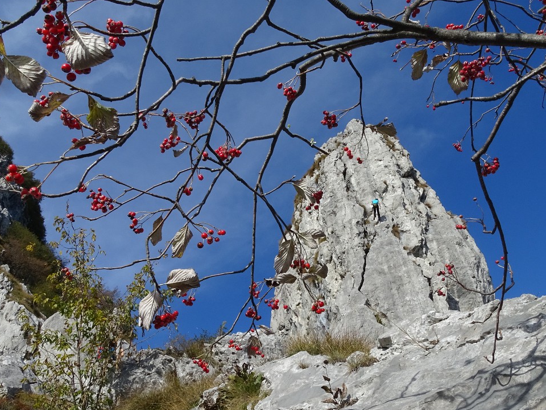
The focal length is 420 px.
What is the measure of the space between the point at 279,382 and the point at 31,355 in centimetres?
1092

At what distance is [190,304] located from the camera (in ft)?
7.24

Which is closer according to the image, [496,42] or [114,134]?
[114,134]

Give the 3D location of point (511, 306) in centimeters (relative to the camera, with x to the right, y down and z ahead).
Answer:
(225, 96, 402)

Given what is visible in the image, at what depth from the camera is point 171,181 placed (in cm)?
194

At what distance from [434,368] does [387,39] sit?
2.60m

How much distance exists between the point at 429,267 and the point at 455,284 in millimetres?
851

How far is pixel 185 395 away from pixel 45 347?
15.8 ft

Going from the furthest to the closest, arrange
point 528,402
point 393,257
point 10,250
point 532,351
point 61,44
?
point 10,250
point 393,257
point 532,351
point 528,402
point 61,44

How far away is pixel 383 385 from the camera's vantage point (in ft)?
11.8

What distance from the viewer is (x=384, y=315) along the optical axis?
413 inches

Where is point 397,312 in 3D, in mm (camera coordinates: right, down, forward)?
(3176, 2743, 10728)

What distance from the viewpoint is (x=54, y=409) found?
7238 mm

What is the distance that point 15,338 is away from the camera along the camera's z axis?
14.4m

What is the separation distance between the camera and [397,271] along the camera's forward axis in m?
11.6

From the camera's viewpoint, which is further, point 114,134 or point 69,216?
point 69,216

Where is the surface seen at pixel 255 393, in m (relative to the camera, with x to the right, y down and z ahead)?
(-0.22, 2.44, 5.34)

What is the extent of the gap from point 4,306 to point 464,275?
16.4 metres

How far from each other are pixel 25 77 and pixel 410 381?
334 cm

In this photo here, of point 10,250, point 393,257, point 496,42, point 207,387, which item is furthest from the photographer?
point 10,250

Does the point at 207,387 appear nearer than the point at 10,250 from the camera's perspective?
Yes

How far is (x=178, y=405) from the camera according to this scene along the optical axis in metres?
6.48

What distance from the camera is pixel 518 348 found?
9.91ft
